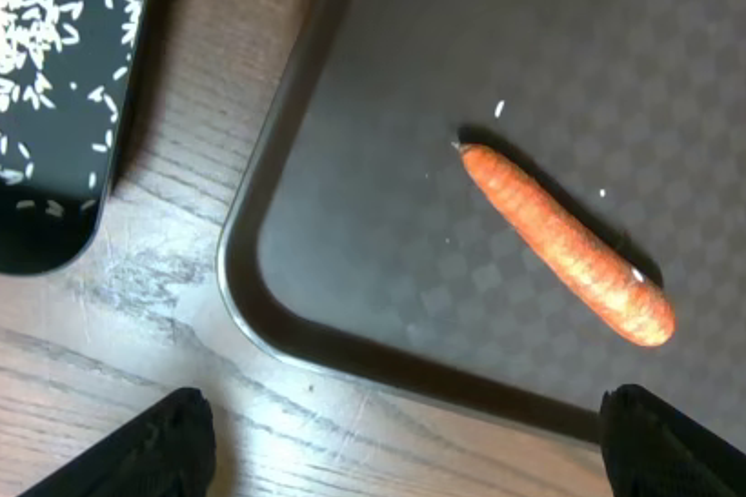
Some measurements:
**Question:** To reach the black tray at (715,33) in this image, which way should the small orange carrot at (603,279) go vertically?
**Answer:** up

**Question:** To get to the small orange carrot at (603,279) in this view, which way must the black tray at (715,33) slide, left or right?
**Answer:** left

